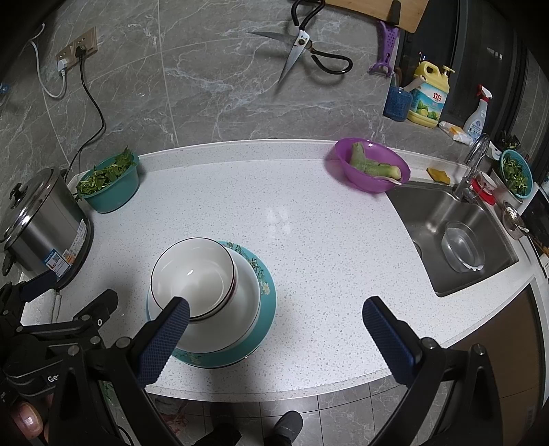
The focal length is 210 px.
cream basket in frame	0.
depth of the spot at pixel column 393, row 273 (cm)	40
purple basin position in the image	column 372, row 168
